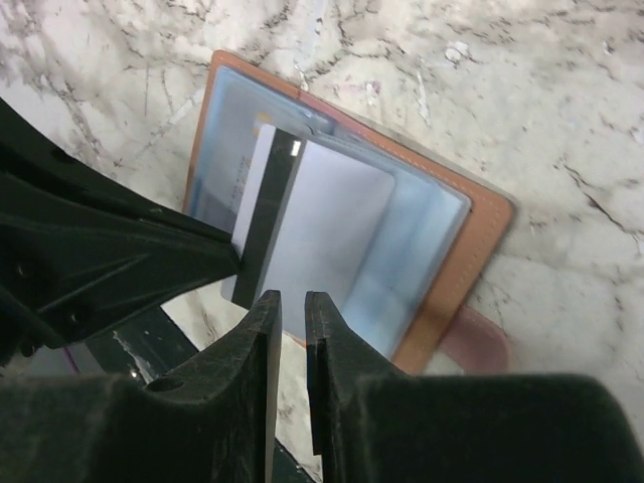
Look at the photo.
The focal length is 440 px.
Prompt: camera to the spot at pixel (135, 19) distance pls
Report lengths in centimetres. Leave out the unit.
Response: 26.0

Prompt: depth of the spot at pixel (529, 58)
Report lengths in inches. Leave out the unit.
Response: 5.1

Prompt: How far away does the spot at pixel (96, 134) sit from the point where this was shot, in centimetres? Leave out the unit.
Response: 32.4

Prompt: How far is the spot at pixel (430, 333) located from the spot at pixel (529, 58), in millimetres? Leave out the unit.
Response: 98

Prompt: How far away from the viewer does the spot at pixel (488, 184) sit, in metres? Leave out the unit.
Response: 0.144

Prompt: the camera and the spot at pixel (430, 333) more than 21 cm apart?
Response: Nope

